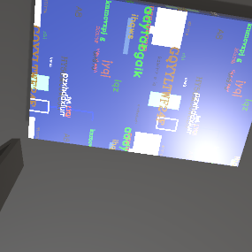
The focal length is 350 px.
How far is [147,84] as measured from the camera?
27.2cm

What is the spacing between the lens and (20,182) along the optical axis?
33.6 centimetres

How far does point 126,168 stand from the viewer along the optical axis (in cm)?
32.6

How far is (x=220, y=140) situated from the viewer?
0.293m

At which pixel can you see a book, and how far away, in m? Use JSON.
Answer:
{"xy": [145, 75], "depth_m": 0.268}

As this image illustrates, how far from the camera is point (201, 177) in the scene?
1.076 feet
